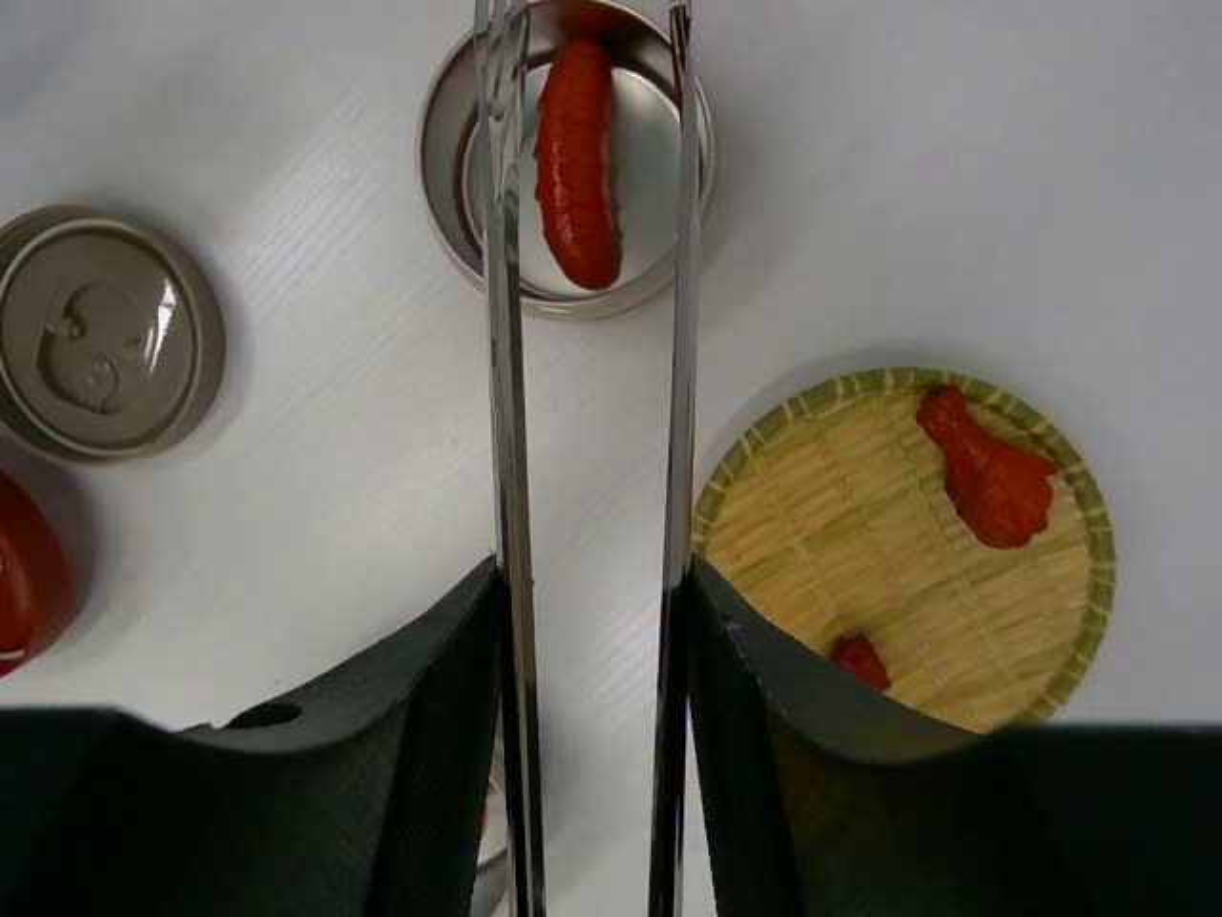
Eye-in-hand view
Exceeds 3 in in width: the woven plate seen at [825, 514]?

Yes.

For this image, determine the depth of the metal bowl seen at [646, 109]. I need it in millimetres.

Approx. 308 mm.

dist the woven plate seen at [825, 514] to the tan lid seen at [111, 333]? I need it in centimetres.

Approx. 33.4 cm.

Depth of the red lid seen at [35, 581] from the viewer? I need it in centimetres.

Approx. 32.8 cm.

